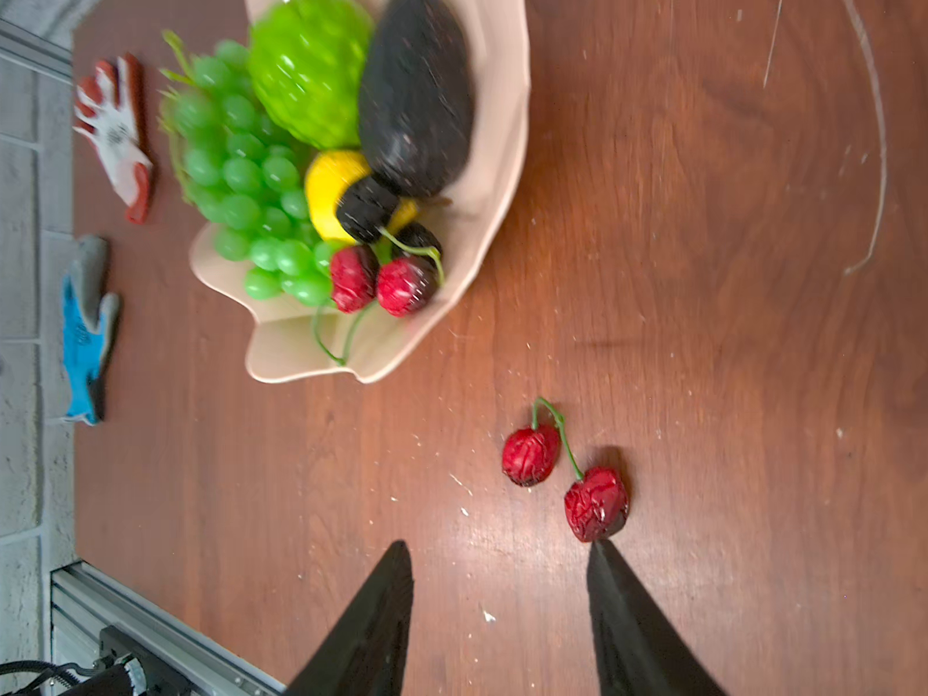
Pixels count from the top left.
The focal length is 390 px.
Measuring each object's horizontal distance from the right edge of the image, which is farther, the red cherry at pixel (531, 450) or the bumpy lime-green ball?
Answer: the bumpy lime-green ball
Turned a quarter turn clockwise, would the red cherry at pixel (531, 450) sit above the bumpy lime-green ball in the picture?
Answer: no
